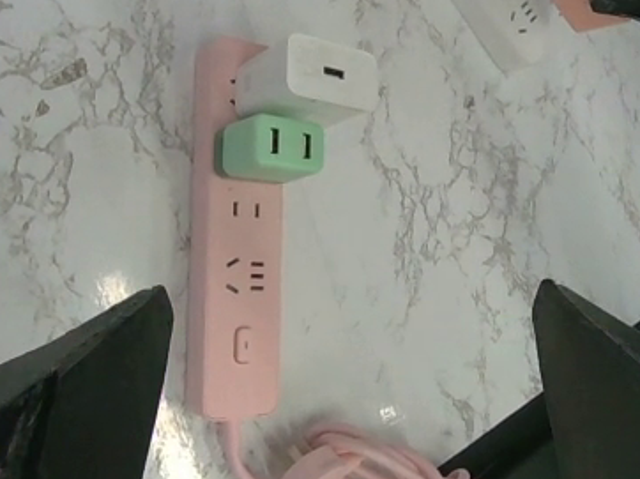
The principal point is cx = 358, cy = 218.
Q1. Please state where the pink power strip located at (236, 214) is relative to the camera as three numbers (x, y, z) in centimeters, using axes x right, y down, z forward.
A1. (-6.5, -0.2, 36.5)

Q2. What are the components, in centimeters, of the vector that starts at the fingertips and ends at the white adapter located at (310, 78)? Use camera axes x right, y down, z forward.
A2. (-2.2, -8.6, 18.5)

Q3. Could you work out the 3D offset from the gripper's fingertips to the green plug? Three numbers please, in centimeters, along the camera axes: x right, y down, z forward.
A3. (-4.1, -5.1, 18.0)

